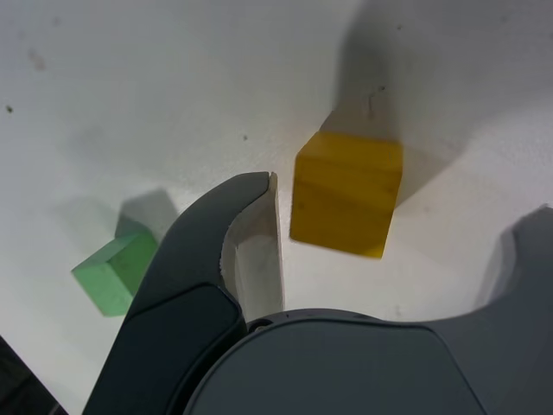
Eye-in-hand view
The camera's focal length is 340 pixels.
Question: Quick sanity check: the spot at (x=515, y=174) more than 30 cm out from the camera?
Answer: no

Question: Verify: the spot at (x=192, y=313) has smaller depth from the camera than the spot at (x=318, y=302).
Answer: yes

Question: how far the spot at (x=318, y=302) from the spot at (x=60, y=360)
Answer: 33.3 cm

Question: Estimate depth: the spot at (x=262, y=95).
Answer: 16.5 cm

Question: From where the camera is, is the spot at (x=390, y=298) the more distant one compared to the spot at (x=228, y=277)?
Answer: yes

